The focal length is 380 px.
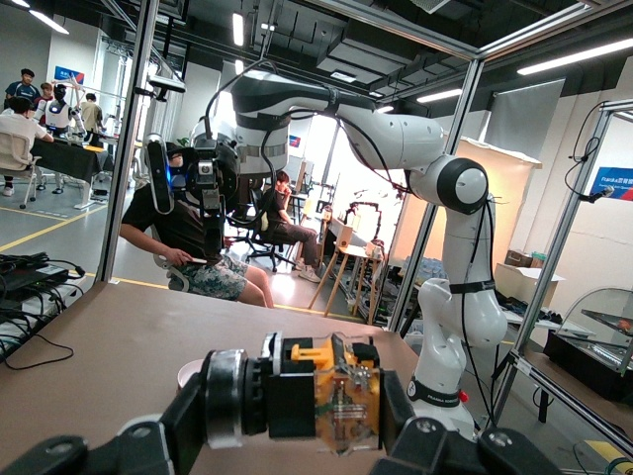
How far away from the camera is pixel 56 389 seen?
0.809 m

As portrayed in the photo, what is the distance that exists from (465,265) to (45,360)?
0.989m

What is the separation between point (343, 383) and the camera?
13.4cm

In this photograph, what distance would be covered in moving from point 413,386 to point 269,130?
28.20 inches

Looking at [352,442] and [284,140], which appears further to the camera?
[284,140]

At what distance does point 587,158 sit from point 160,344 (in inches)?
74.92

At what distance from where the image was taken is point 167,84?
4.176 ft

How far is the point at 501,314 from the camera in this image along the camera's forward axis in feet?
2.845

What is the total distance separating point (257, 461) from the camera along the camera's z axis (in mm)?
755

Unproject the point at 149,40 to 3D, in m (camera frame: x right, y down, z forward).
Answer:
(-0.559, -0.664, 1.250)

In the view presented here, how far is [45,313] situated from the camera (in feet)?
3.508

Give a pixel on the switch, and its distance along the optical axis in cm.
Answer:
(318,396), 13.4 cm

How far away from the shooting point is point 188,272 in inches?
93.58

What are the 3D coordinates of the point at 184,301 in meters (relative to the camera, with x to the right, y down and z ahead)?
(-0.504, 0.221, 1.424)

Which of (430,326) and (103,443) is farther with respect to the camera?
(430,326)

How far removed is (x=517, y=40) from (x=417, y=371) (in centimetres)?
116.8

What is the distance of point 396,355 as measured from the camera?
1.425m

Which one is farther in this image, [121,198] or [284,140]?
[121,198]
